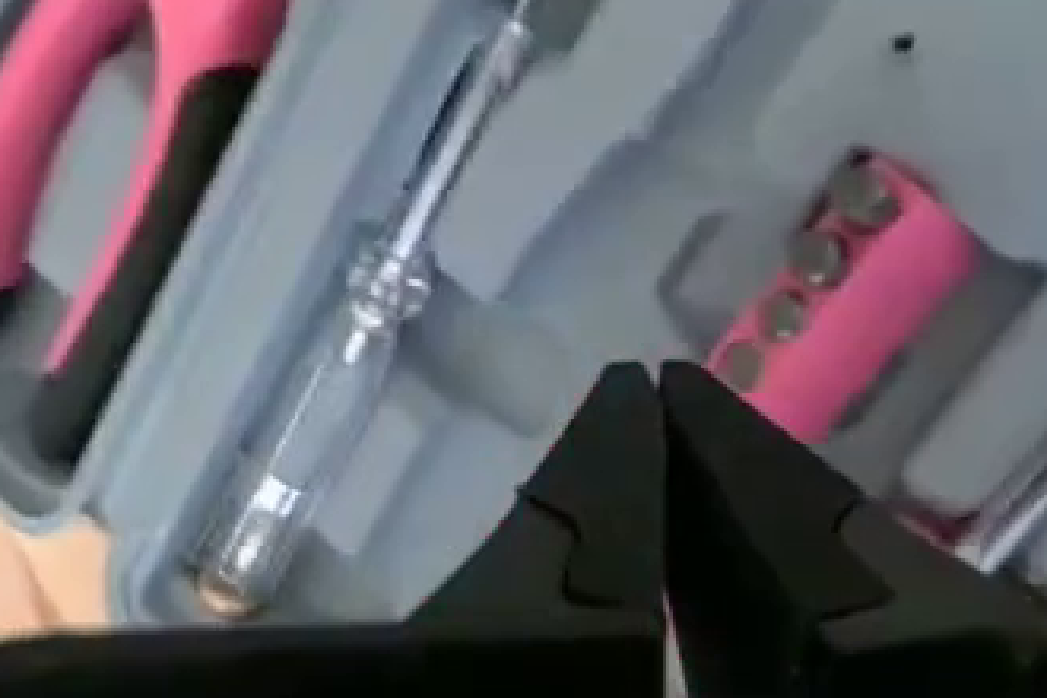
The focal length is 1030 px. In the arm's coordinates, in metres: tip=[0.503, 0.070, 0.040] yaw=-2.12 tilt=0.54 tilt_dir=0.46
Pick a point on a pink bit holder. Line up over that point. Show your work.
Pink bit holder: pixel (845, 287)
Spot straight below the gripper: (765, 376)
Offset right in the image ≈ 0.010 m
Offset up in the image ≈ 0.013 m
Image right, in the arm's axes = (cos(yaw), sin(yaw)) = (cos(-2.12), sin(-2.12)) = (-0.522, -0.853)
Image up, in the arm's axes = (-sin(yaw), cos(yaw)) = (0.853, -0.522)
Move = offset right × image right + offset up × image up = 0.010 × (-0.522, -0.853) + 0.013 × (0.853, -0.522) = (0.006, -0.015) m
Goal = tip + move = (0.503, 0.070) + (0.006, -0.015) = (0.509, 0.055) m
Distance to move = √(0.006² + (-0.015)²) = 0.016 m
Lined up to begin with (within 0.02 m)? 0.016 < 0.02, so yes
